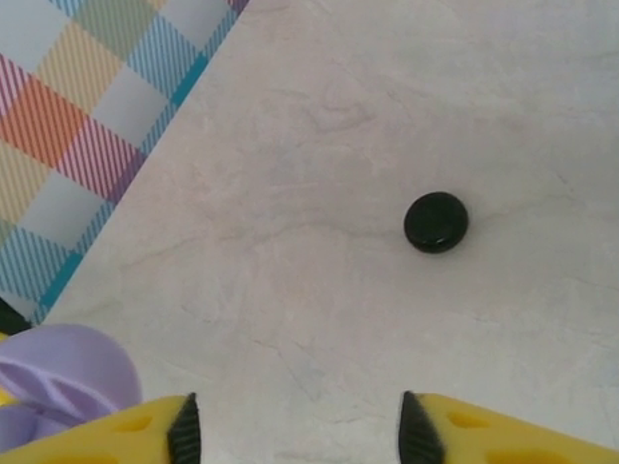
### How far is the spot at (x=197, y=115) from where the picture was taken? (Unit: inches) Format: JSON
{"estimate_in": 27.0}

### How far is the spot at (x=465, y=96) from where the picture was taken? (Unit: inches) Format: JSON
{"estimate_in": 17.9}

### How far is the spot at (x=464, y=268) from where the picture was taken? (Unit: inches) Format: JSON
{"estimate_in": 15.3}

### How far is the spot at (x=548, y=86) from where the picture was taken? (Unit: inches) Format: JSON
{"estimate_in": 16.3}

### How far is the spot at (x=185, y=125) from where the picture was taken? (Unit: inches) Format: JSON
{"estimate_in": 27.3}

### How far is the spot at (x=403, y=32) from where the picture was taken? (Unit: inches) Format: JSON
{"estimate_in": 21.0}

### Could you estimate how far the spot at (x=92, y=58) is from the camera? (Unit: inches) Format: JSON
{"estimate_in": 26.8}

